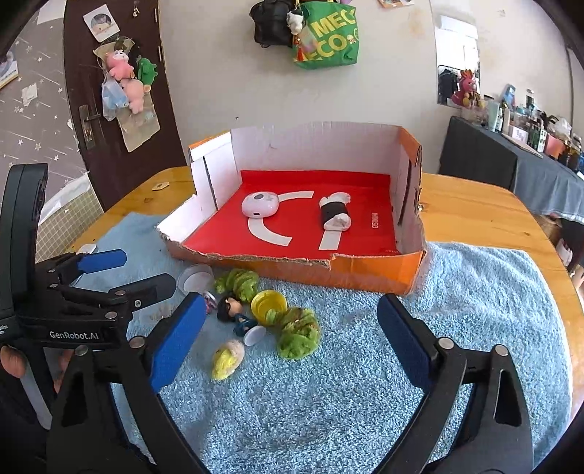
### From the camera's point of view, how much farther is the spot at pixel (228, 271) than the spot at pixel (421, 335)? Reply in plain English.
Measured from the camera, the spot at pixel (228, 271) sits behind the spot at pixel (421, 335) by 6.2 inches.

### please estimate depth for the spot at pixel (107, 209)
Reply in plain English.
The z-distance from the camera to the spot at pixel (107, 209) is 38.8 inches.

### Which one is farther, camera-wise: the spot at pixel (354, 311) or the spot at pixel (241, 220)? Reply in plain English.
Ranking the spot at pixel (354, 311) and the spot at pixel (241, 220) by depth, the farther comes out as the spot at pixel (241, 220).

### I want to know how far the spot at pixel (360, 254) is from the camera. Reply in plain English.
The distance from the camera to the spot at pixel (360, 254) is 8.8 inches.

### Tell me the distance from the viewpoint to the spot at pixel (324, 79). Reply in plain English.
The z-distance from the camera to the spot at pixel (324, 79) is 40.6 inches.

